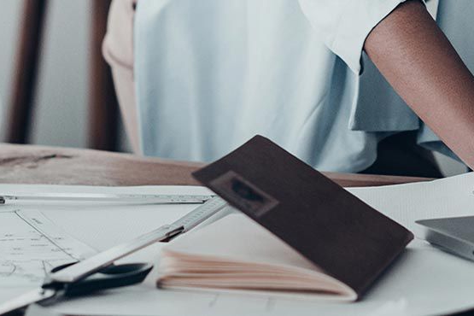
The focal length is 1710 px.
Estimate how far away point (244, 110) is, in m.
2.013
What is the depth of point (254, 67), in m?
1.977
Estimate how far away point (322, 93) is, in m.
1.907
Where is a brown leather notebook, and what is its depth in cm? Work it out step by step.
Position in the image: (307, 213)
Edges: (221, 159), (391, 261)
Size in pixels = sqrt((391 - 221)^2 + (261 - 159)^2) = 198 px
Real size: about 13.4 cm
Distance = focal length * real size / size in pixels = 1710 * 13.4 / 198 = 115.7 cm
